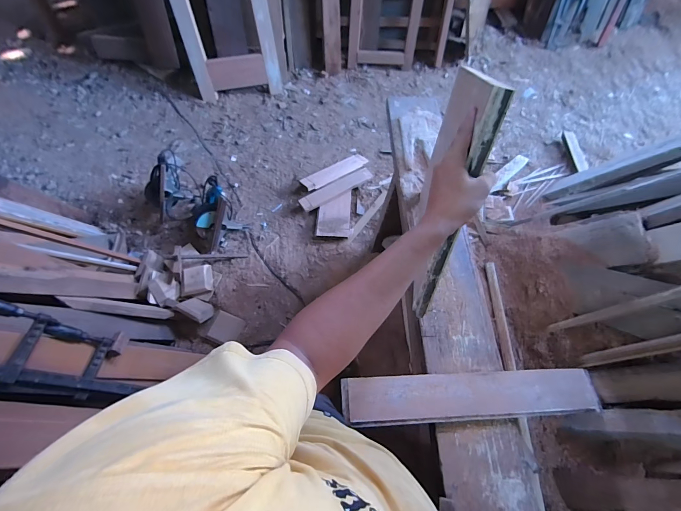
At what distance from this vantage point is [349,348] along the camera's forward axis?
0.388 metres

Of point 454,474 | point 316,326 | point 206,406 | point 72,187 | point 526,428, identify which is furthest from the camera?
point 72,187

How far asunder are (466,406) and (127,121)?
2416 mm

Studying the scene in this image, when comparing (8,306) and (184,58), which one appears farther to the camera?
(184,58)

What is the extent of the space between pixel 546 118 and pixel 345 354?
257.4 cm

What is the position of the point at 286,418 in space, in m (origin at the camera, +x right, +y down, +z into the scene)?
(-0.043, 0.131, 0.255)

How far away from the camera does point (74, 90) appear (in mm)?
2099

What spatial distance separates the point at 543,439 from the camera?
110.0 cm

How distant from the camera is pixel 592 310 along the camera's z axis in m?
1.167

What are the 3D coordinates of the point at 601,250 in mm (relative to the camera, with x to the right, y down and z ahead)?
(1001, -18, 1224)

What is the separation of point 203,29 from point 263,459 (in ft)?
8.002

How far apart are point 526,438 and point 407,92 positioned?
2.122 metres

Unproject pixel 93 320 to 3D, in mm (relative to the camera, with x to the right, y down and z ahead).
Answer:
(-875, 230, 1128)

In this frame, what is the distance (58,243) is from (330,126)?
158.3 cm

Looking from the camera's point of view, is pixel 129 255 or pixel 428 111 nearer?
pixel 428 111

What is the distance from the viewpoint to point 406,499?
31.8cm

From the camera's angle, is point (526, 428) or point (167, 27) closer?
point (526, 428)

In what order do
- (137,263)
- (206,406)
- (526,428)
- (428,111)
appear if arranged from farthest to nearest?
(137,263), (428,111), (526,428), (206,406)

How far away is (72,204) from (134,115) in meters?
0.743

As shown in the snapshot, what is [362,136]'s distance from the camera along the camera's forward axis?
6.820 feet

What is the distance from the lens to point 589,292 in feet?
3.915

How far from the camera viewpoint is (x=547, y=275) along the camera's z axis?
129.2 centimetres

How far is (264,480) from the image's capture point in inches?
7.13
